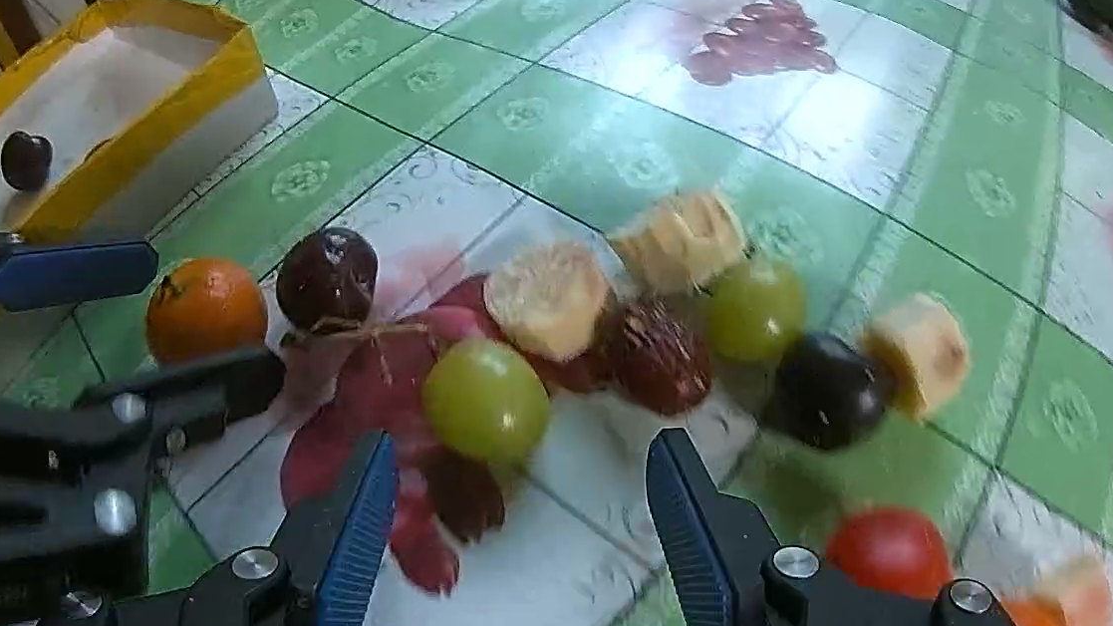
Width of the green grape located at 487,407 please. Use inches. No need to be exact. Just the number.

1

At what distance from the camera does the green grape located at 487,407 appear? Use inches. No need to be exact. Just the number.

5

In the actual world, the orange tomato located at 205,307 is how far from the green grape located at 487,407? Use inches. No need to be exact. Just the number.

3

How much distance separates the camera from the orange tomato located at 205,307? Use inches. No need to be exact. Just the number.

6

